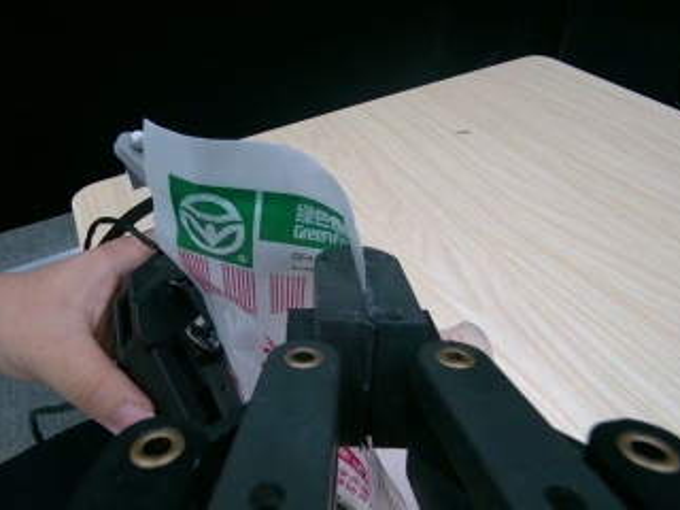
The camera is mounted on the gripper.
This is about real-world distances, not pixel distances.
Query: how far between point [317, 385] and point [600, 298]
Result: 0.313 m.
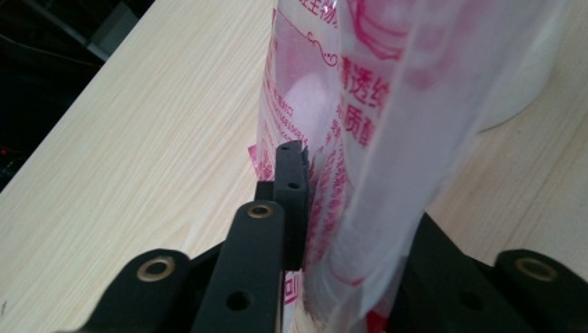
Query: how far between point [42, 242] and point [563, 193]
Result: 0.413 m.
